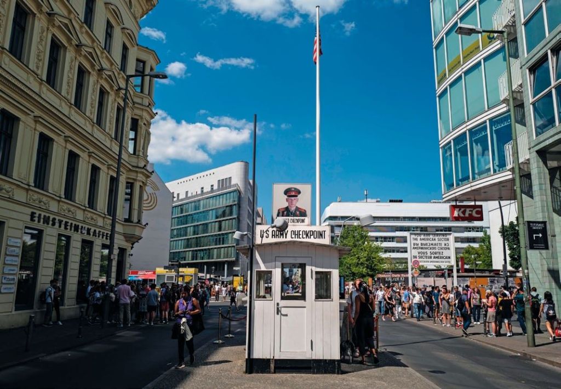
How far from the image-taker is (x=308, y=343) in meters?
9.48

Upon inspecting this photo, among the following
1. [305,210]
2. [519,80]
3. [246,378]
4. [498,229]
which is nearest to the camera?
[246,378]

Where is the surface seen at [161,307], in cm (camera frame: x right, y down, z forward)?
(-558, 532, 2092)

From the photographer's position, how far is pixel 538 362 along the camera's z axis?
11.8m

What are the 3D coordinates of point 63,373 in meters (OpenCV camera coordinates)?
(-4.49, 3.71, 9.18)

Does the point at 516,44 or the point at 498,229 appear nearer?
the point at 516,44

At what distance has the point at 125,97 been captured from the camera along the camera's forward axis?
20.8 metres

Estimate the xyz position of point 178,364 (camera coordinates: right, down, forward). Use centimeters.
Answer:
(-230, 381, 998)

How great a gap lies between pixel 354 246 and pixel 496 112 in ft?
143

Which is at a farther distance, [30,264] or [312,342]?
[30,264]

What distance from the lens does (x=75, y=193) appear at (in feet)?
69.2

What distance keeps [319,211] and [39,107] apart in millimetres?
11751

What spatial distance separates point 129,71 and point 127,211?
8835 millimetres

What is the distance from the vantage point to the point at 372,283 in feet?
160

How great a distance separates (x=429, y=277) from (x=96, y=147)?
35.0 m

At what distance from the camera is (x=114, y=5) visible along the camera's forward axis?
24.2m

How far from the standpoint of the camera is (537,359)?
40.0 feet

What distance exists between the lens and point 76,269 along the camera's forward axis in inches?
827

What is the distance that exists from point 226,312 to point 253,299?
21273 millimetres

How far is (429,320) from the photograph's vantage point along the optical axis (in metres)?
25.4

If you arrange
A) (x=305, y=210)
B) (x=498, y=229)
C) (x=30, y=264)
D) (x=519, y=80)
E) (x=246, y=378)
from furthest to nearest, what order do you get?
(x=498, y=229) → (x=519, y=80) → (x=30, y=264) → (x=305, y=210) → (x=246, y=378)

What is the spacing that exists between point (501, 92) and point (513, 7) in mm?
3958

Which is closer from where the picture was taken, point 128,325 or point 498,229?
point 128,325
